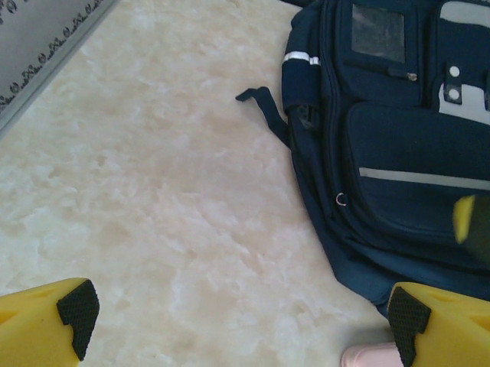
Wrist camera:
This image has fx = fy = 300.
Q1. After turning the image 90 degrees counterclockwise, is the grey strip at 414,177 below or above the dark strap at 262,95?
A1. above

Q2. If the grey strip at 414,177 were spun around to face directly away from the dark strap at 262,95, which side of the picture would it be facing, right or left?
A2. right

Q3. If you slide a card upward over the picture from the bottom, which of the dark strap at 262,95 or the grey strip at 414,177 disappears later?
A3. the dark strap

Q4. Suppose the image is mirrored top-to-bottom; is the dark strap at 262,95 then positioned lower in it than the grey strip at 414,177?
A4. yes

